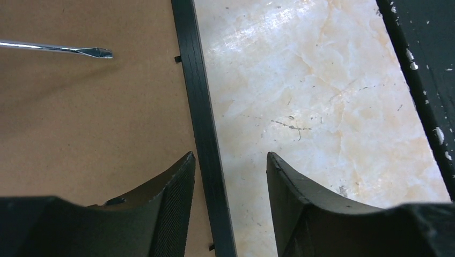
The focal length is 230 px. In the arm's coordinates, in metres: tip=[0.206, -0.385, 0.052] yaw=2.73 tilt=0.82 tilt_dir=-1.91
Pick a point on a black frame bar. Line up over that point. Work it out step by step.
Black frame bar: at (206, 134)
Where the gripper would land: (235, 150)
Offset right in the image: about -0.021 m
Offset up in the image: about 0.014 m
Image right, in the arm's axes = (cos(yaw), sin(yaw)) = (cos(2.73), sin(2.73)) = (-0.916, 0.400)
Image up, in the arm's axes = (-sin(yaw), cos(yaw)) = (-0.400, -0.916)
Move = offset right * image right + offset up * image up = -0.021 * (-0.916, 0.400) + 0.014 * (-0.400, -0.916) = (0.014, -0.021) m
Goal = tip + move = (0.206, -0.385) + (0.014, -0.021) = (0.220, -0.406) m
Distance to move = sqrt(0.014^2 + (-0.021)^2) = 0.025 m
Already lined up (within 0.02 m)? 0.025 >= 0.02, so no
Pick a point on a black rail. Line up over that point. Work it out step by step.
Black rail: at (419, 80)
Where the gripper would land: (235, 150)
Offset right in the image: about 0.144 m
Offset up in the image: about 0.056 m
Image right, in the arm's axes = (cos(yaw), sin(yaw)) = (cos(2.73), sin(2.73)) = (-0.916, 0.400)
Image up, in the arm's axes = (-sin(yaw), cos(yaw)) = (-0.400, -0.916)
Move = offset right * image right + offset up * image up = 0.144 * (-0.916, 0.400) + 0.056 * (-0.400, -0.916) = (-0.154, 0.006) m
Goal = tip + move = (0.206, -0.385) + (-0.154, 0.006) = (0.052, -0.379) m
Distance to move = sqrt((-0.154)^2 + 0.006^2) = 0.154 m
Already lined up (within 0.02 m)? 0.154 >= 0.02, so no
